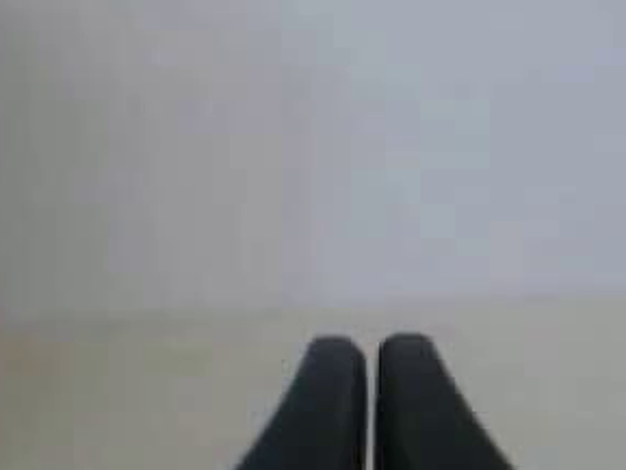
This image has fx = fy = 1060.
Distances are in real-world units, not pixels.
As the crow flies, the spot at (111,351) to the spot at (14,5) is twenty-one centimetres.
The range from the camera to the spot at (479,232) is sixty-four centimetres.
The spot at (124,18) appears at a camera distance of fifty-eight centimetres.
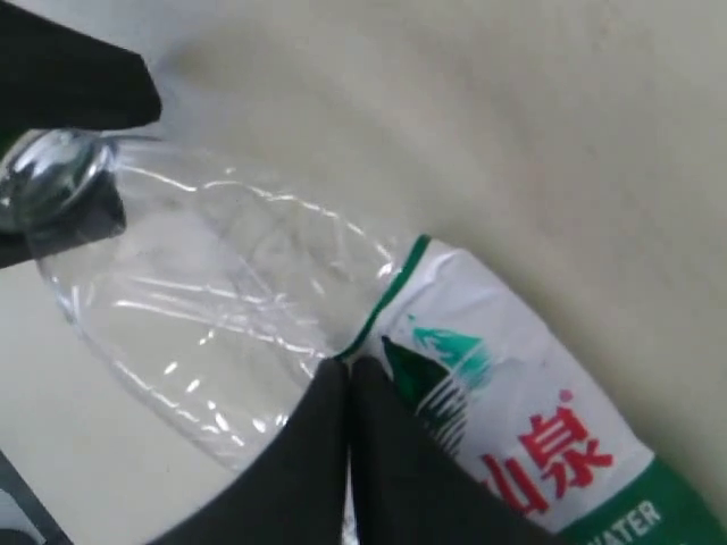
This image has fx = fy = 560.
As the crow flies, the spot at (654,97) to the spot at (504,33) is two centimetres.
The range from the camera to the spot at (594,122) is eight centimetres.
The spot at (724,437) appears at a camera distance of nine centimetres.
